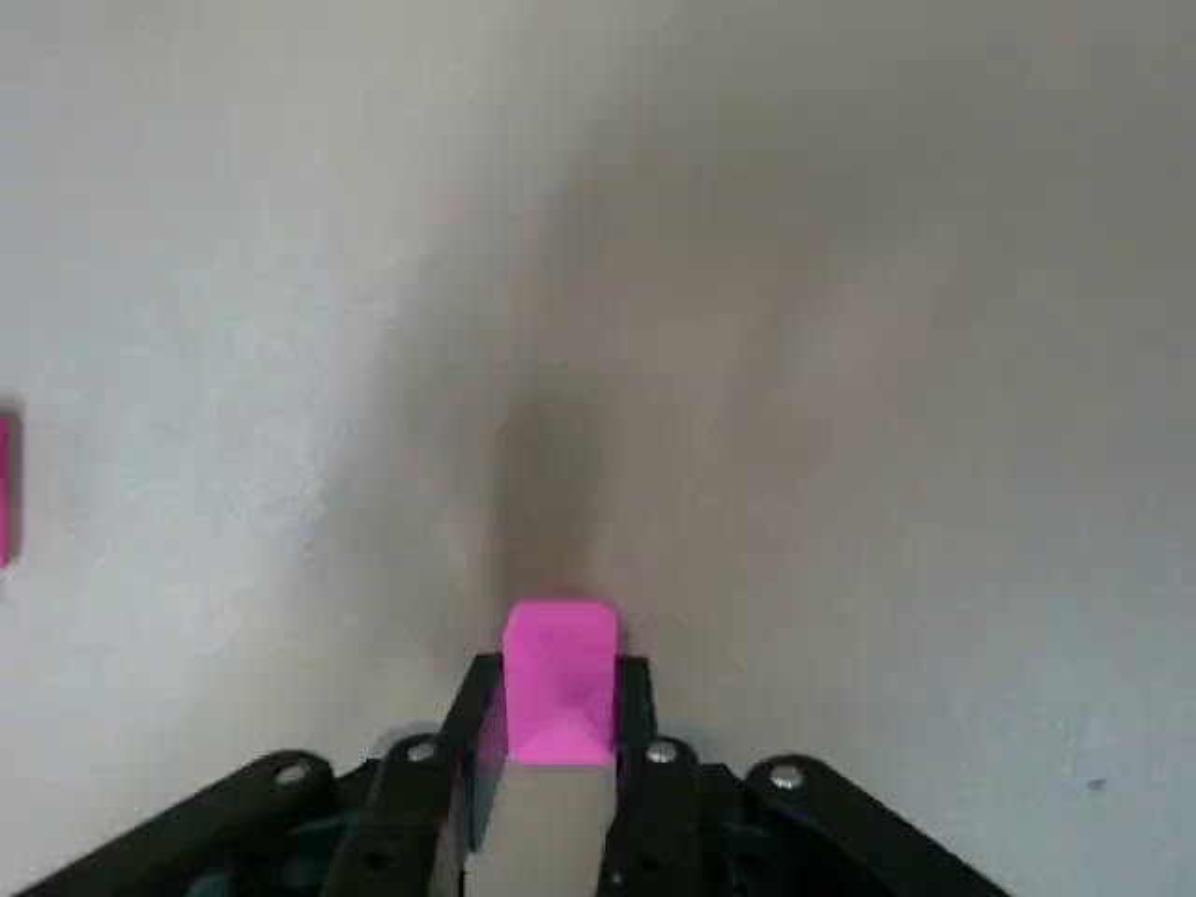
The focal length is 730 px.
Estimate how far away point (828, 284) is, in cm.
13.9
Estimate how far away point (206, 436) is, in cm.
15.2
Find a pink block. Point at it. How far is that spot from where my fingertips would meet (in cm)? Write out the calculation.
Where the fingertips would meet: at (562, 694), depth ≈ 15.6 cm
Pink block: at (557, 643), depth ≈ 14.6 cm
Ahead = object depth - fingertip depth = 14.6 - 15.6 = -1.0 cm
Right of the fingertips ≈ 0.0 cm
Down from the fingertips ≈ -1.4 cm
Distance = √(ahead² + right² + down²) = √((-1.0)² + 0.0² + (-1.4)²) = 1.7 cm
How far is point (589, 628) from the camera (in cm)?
14.6
